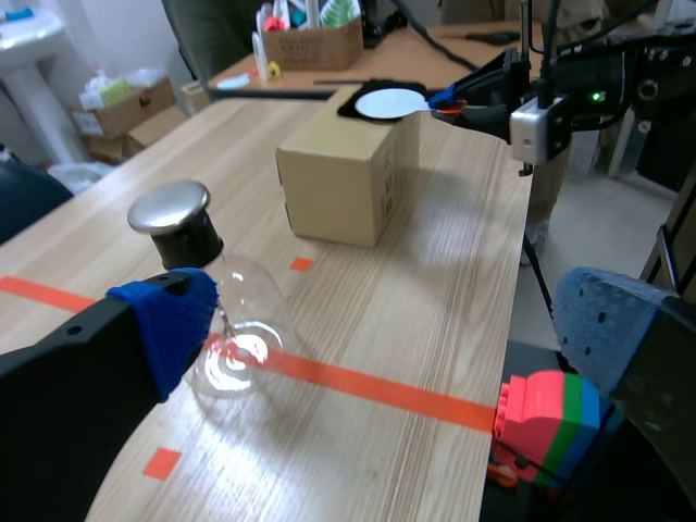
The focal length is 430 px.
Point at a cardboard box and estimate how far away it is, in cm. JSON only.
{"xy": [346, 171], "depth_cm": 39.3}
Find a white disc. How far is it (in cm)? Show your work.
Pixel: (387, 103)
Edge pixels: (356, 108), (424, 98)
Apparent size = sqrt((424 - 356)^2 + (108 - 98)^2) = 69 px
Physical size: about 7.1 cm
Depth = focal length * physical size / apparent size = 430 * 7.1 / 69 = 44.2 cm
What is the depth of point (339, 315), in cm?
38.1
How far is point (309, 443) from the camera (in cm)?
29.5
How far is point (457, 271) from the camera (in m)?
0.408
